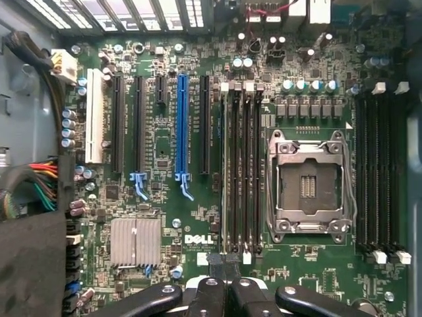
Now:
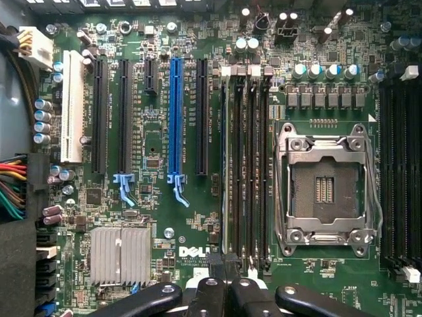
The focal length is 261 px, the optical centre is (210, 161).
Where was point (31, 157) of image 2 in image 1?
[61, 159]
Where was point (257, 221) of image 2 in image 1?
[251, 213]
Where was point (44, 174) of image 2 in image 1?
[70, 173]
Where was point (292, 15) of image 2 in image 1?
[281, 39]
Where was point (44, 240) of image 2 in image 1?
[71, 229]
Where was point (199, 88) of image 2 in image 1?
[202, 100]
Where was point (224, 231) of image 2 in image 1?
[223, 222]
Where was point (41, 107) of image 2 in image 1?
[68, 116]
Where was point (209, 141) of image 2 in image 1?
[210, 145]
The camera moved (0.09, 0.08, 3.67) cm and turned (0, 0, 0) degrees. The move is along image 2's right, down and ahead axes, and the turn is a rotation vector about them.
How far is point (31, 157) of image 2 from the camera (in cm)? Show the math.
Same point in image 1: (61, 159)
Lens distortion: small
With the camera's turn undone = (61, 159) rotated by (0, 0, 0) degrees = (61, 159)
Parallax in x = 61 - 31 = 30 px
Pixels from centre = 61 - 210 = -149 px
Depth = (focal length · move right - pixels from centre · move ahead) / parallax = (261 · 0.09 - (-149) · 3.67) / 30 = (23.49 - (-546.83)) / 30 = 570.32 / 30 = 19.0 cm
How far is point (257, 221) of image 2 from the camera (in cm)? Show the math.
Same point in image 1: (251, 213)
Lens distortion: small
With the camera's turn undone = (251, 213) rotated by (0, 0, 0) degrees = (251, 213)
Parallax in y = 213 - 221 = -8 px, too small to triangulate
Depth ≈ 20.1 cm
